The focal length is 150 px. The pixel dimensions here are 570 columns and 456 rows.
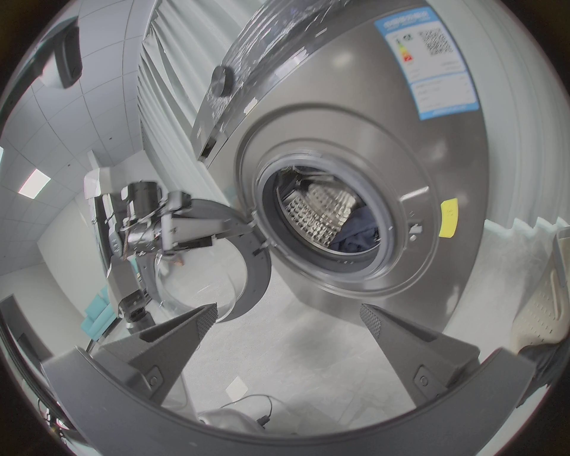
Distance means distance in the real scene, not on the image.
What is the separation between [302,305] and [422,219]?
68.1 cm

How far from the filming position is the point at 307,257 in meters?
0.447

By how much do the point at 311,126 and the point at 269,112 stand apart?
7.1 centimetres

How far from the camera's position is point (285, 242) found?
0.452 meters

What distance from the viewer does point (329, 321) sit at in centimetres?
57.3

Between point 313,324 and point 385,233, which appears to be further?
point 313,324

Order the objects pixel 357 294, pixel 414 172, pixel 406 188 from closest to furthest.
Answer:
1. pixel 414 172
2. pixel 406 188
3. pixel 357 294

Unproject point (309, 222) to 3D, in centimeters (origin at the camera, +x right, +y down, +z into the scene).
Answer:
(9.4, -2.1, 59.0)

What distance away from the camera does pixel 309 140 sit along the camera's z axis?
206mm

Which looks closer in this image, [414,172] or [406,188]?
[414,172]

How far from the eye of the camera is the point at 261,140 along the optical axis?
0.258 meters

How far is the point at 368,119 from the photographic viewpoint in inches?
5.36

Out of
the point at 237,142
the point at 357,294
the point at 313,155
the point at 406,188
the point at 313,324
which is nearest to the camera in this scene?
the point at 406,188

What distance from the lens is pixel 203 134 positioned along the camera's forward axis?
321 mm

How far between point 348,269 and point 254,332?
63.6 cm

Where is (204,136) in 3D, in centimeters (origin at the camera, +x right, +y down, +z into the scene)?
(-20.1, -22.6, 32.1)

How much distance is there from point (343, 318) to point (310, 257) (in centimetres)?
32.2

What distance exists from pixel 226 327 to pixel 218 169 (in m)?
0.885

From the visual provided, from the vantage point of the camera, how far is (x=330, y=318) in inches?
22.98

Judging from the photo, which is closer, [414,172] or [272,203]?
[414,172]

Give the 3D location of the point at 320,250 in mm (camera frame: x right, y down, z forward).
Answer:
(109, 71, 467)

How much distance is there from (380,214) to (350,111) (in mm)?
145

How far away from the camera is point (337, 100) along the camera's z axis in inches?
5.52
